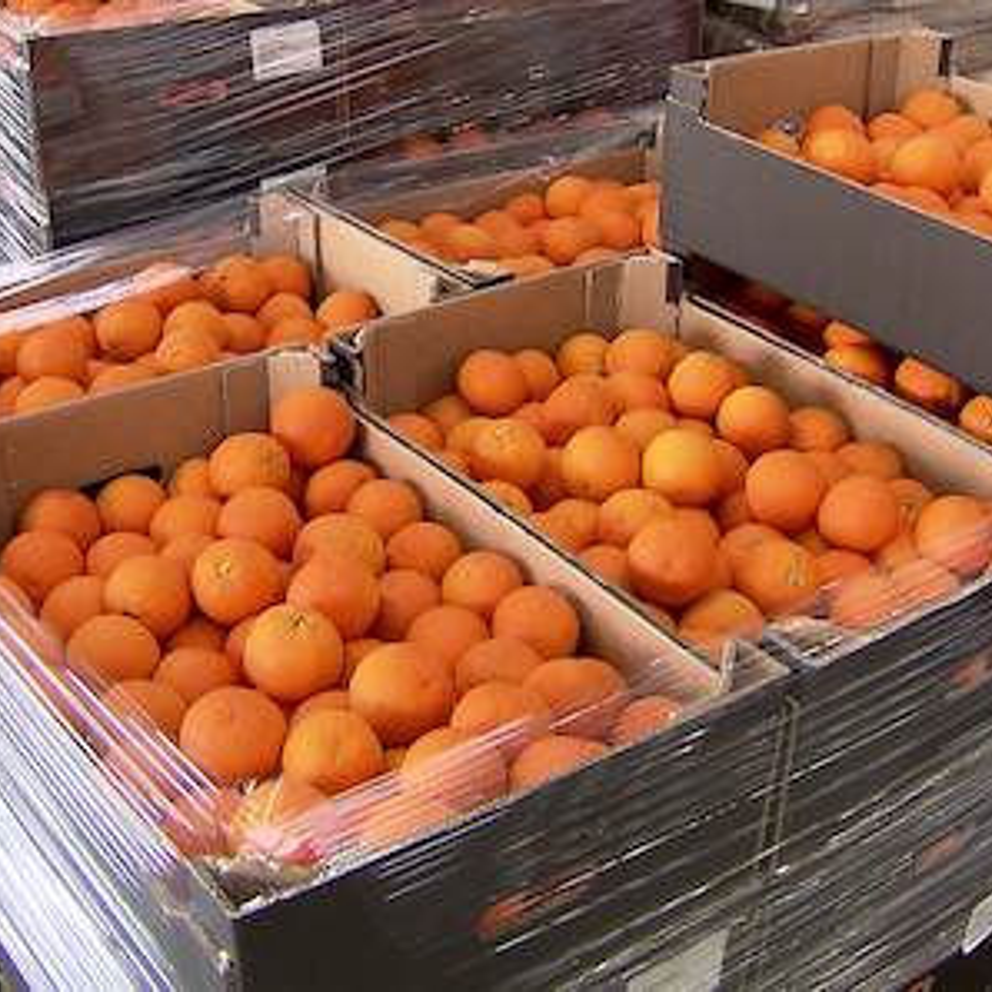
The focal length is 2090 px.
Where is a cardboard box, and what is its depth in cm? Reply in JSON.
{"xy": [467, 198], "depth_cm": 261.2}
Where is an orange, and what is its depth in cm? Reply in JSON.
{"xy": [234, 734], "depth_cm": 154.7}
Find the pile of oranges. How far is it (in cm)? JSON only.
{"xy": [314, 640], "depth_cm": 162.6}
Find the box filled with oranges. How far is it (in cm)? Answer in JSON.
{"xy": [760, 504], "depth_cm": 188.5}
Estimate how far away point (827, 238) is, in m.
2.02
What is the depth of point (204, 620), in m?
1.74
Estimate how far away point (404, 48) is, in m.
2.64
